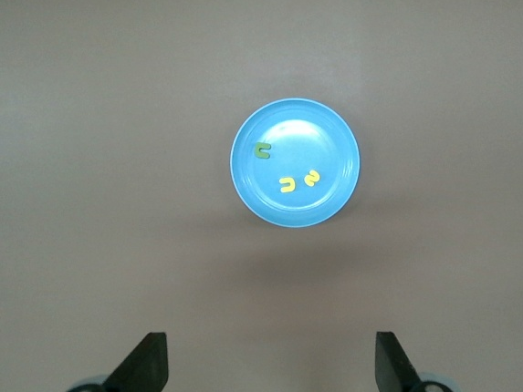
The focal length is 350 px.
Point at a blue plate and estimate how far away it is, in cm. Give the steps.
Location: (295, 151)
Edge pixels: (231, 162), (359, 162)
Size in the image = 359 − 231 = 128 px
Physical size ≈ 19.4 cm
Depth = focal length × physical size / size in the image = 350 × 19.4 / 128 = 53.0 cm
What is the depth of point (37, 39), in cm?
52.7
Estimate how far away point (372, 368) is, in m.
0.629
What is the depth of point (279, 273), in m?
0.596
